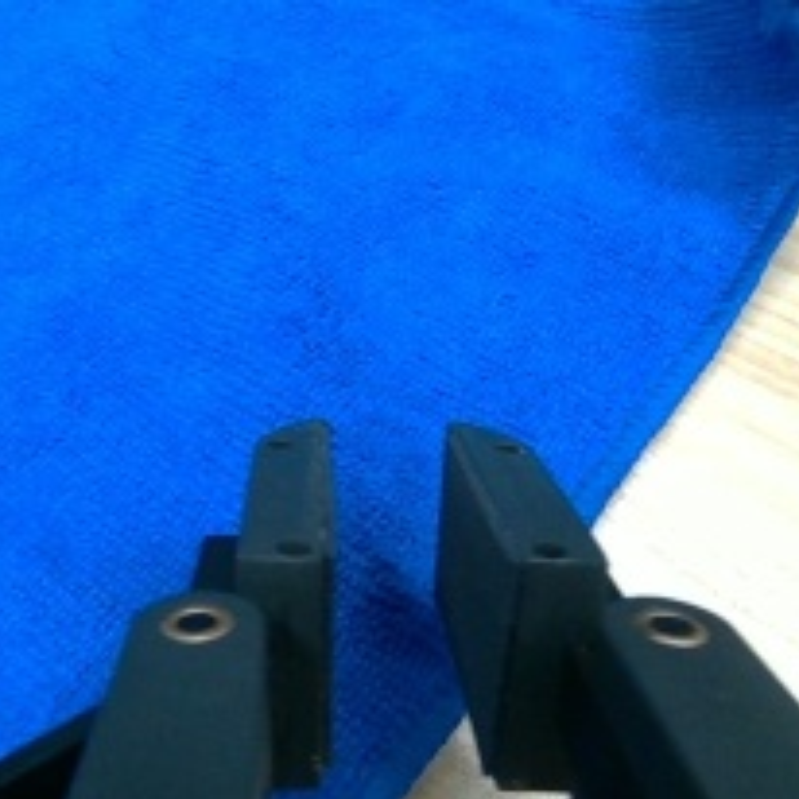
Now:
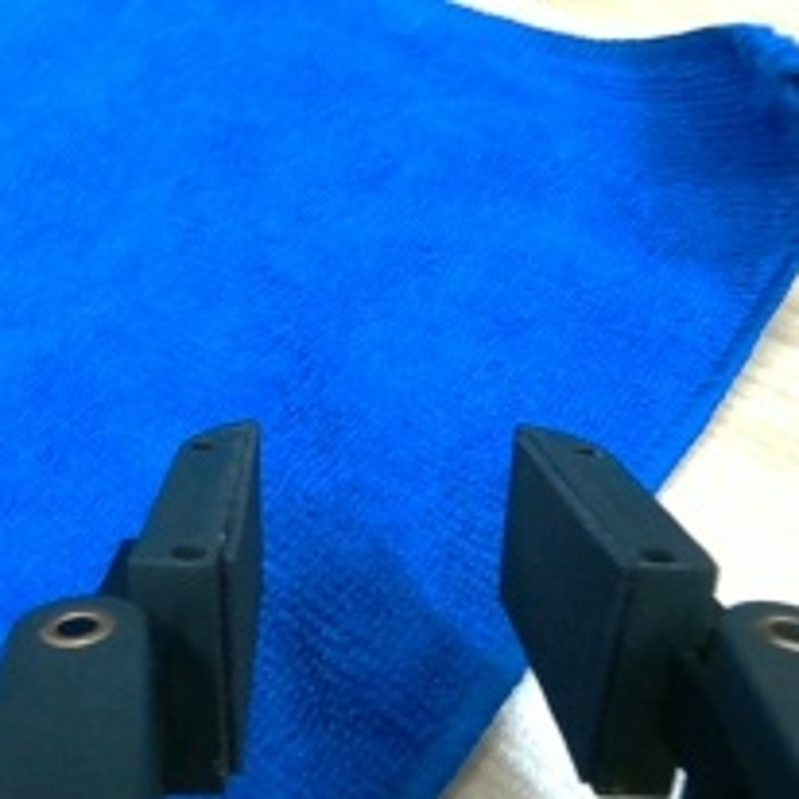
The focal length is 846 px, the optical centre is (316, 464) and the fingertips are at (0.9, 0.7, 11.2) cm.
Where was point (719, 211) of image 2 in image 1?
[726, 141]
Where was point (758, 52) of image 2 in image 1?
out of view
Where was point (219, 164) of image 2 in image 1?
[226, 105]
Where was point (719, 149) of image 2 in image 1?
[726, 78]
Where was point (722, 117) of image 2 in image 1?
[729, 45]
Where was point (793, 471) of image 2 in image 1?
out of view
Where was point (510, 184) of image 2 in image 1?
[517, 119]
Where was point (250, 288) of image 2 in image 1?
[263, 229]
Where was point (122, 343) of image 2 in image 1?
[138, 285]
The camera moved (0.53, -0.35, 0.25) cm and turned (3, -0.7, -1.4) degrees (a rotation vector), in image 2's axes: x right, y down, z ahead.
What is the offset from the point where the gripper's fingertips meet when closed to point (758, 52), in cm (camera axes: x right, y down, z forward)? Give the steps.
Same point in image 1: out of view, so can't triangulate
Depth by eye ≈ 16.1 cm
Right of the camera = (x - centre x) * depth / focal length = (758 - 316) * 16.1 / 846 = 8.4 cm
Down from the camera = (y - centre y) * depth / focal length = (52 - 464) * 16.1 / 846 = -7.8 cm
From the fingertips = (right, down, depth) - fingertips = (8.4, -7.8, 16.1) - (0.9, 0.7, 11.2) = (7.5, -8.5, 4.9) cm
Is that point where the fingertips would close? no
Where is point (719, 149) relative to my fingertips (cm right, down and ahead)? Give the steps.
Same point in image 1: (726, 78)
Lens distortion: small
With the camera's turn undone = (726, 78) rotated by (-3, 0.7, 1.4) degrees = (738, 138)
Disparity in x = 738 - 719 = 19 px
Pixels from centre = 738 - 316 = 422 px
Depth = (focal length * move right - pixels from centre * move ahead) / disparity = (846 * 0.53 - 422 * 0.25) / 19 = (448.38 - 105.5) / 19 = 342.88 / 19 = 18.0 cm
Right of the camera = (x - centre x) * depth / focal length = (719 - 316) * 18.0 / 846 = 8.6 cm
Down from the camera = (y - centre y) * depth / focal length = (149 - 464) * 18.0 / 846 = -6.7 cm
From the fingertips = (right, down, depth) - fingertips = (8.6, -6.7, 18.0) - (0.9, 0.7, 11.2) = (7.7, -7.4, 6.8) cm
Is that point where the fingertips would close? no
